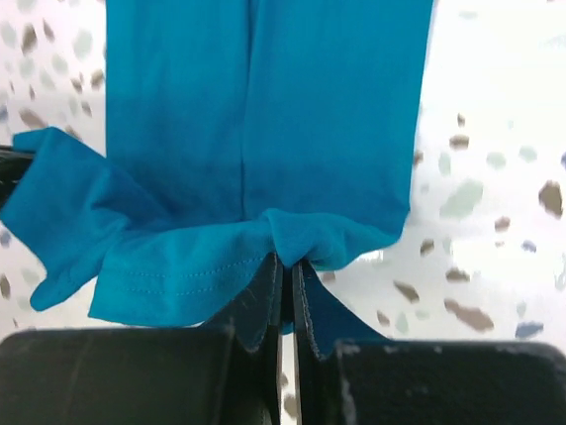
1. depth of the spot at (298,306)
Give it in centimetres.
9.3cm
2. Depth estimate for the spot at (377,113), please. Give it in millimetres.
229mm
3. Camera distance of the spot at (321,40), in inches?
8.9in
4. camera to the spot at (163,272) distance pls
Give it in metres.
0.154m
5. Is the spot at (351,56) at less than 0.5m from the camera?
Yes
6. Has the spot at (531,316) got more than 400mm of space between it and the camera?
No
